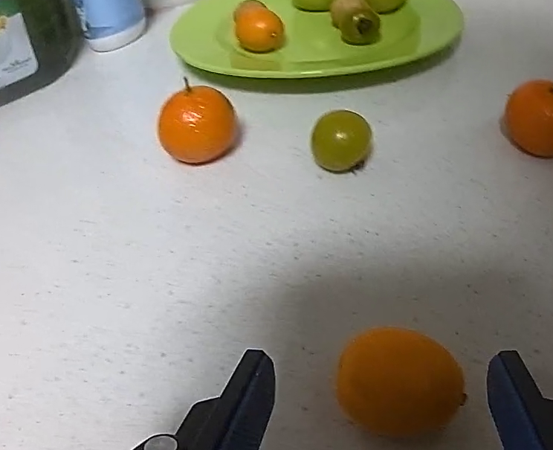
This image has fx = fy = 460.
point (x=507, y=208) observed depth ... 188 millimetres.
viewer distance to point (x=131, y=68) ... 339 millimetres.
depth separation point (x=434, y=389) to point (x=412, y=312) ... 46 millimetres.
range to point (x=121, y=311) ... 180 millimetres.
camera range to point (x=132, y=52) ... 363 millimetres.
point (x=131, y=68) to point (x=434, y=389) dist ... 325 millimetres.
